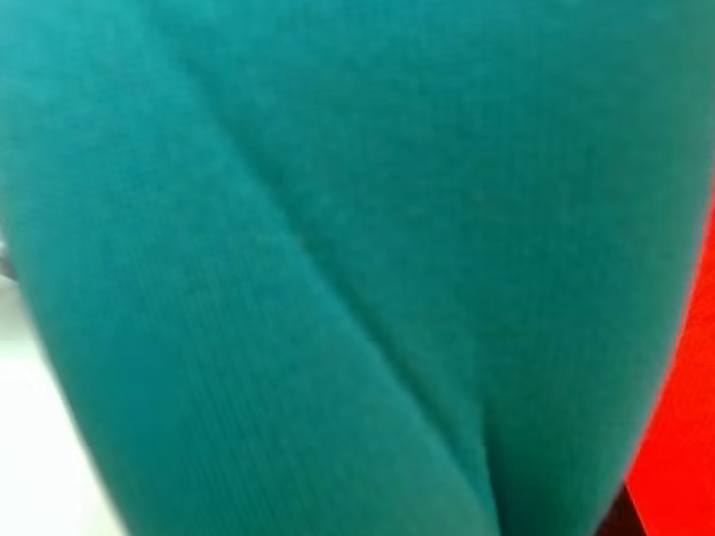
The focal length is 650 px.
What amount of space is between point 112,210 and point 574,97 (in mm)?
40

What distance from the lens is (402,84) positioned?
0.054 m

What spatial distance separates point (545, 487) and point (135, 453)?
39 mm

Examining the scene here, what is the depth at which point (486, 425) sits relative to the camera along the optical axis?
0.060 meters

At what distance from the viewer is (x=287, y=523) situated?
5.6 centimetres

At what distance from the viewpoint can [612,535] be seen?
6.3cm

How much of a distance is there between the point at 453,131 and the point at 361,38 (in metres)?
0.011

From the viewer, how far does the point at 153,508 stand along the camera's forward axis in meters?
0.058

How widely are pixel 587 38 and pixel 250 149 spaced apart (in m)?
0.030

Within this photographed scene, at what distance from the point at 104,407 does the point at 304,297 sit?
21 mm

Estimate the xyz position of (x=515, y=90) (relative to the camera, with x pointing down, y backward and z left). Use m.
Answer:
(-0.015, -0.054, -0.013)

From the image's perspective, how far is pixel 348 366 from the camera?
0.056 meters

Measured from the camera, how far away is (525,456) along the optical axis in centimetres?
6.1

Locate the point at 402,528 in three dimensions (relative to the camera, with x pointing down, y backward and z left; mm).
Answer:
(23, -55, -4)

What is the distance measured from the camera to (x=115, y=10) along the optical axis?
0.056 meters

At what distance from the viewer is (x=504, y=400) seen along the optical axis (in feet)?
0.195

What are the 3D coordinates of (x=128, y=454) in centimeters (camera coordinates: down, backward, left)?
(1.7, -5.8, 2.1)
